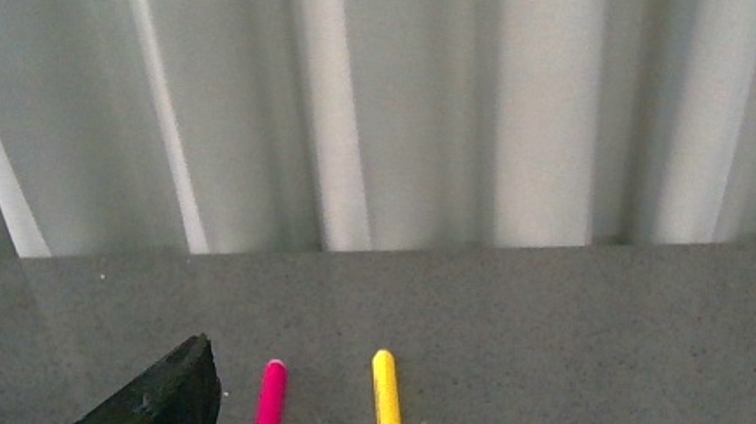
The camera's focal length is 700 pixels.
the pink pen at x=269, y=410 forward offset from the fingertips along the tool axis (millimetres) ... 260
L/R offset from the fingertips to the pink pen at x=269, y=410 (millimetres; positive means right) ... -121
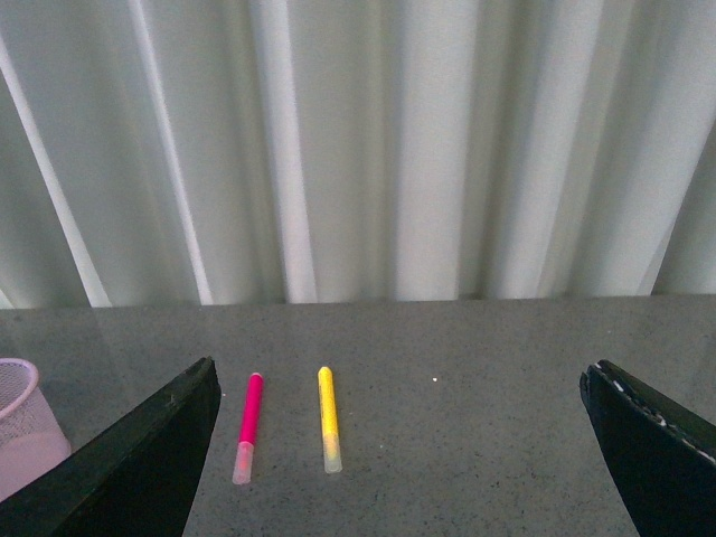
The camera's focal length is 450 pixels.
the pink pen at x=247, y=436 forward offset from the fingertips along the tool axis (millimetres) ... 222
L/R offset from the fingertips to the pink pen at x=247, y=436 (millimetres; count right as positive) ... -118
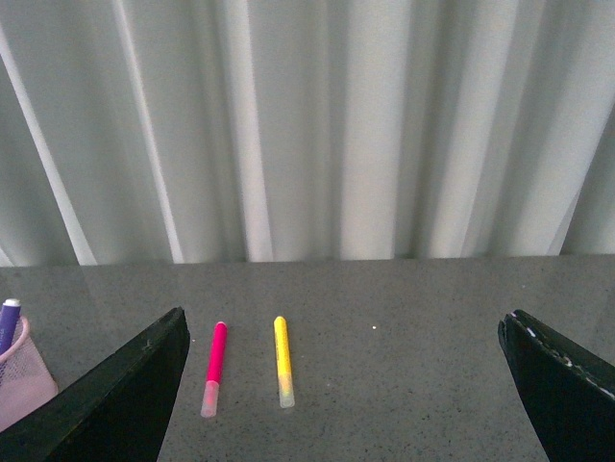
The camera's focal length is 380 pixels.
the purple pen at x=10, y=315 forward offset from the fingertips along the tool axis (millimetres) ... 199
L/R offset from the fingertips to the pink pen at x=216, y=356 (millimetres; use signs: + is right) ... -119
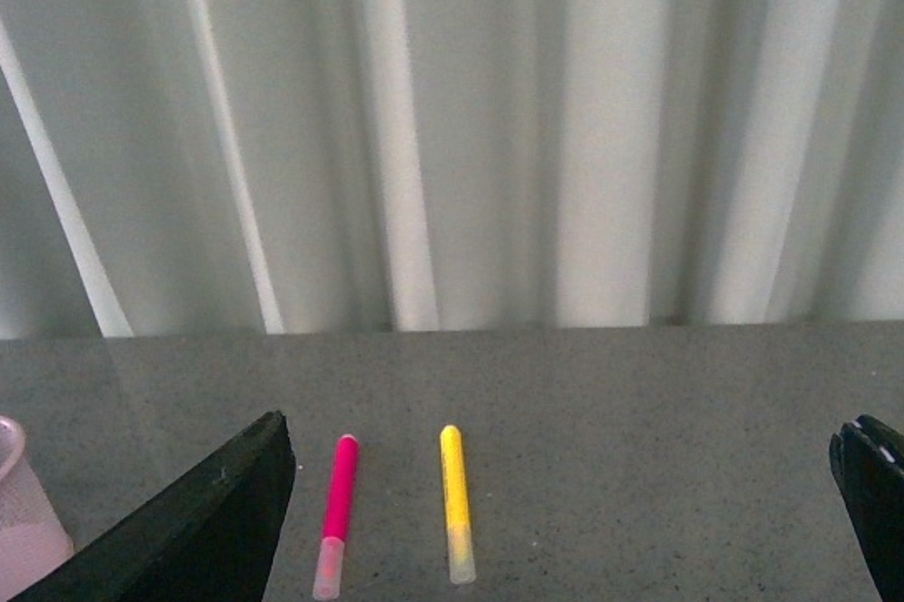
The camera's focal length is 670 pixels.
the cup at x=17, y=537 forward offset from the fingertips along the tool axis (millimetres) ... 181
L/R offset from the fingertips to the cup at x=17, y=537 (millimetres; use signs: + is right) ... -289
